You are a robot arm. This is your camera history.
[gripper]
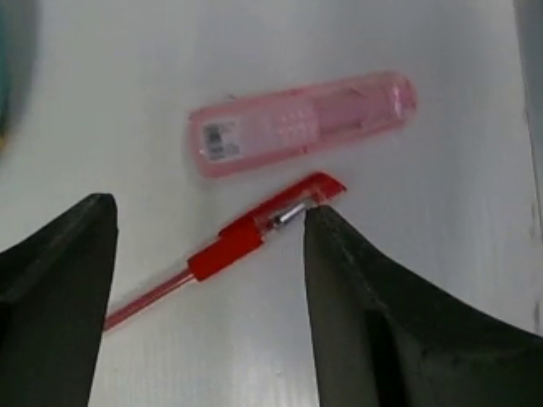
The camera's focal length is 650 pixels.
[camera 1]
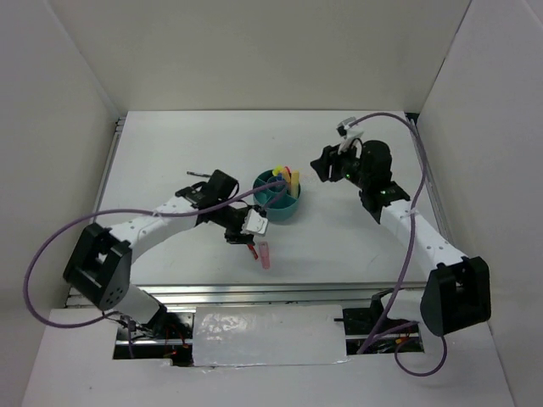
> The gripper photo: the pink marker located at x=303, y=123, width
2.5 centimetres.
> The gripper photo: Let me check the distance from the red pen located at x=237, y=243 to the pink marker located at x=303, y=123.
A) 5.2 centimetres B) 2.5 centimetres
A)
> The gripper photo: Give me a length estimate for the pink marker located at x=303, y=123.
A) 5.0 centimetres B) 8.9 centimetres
B)
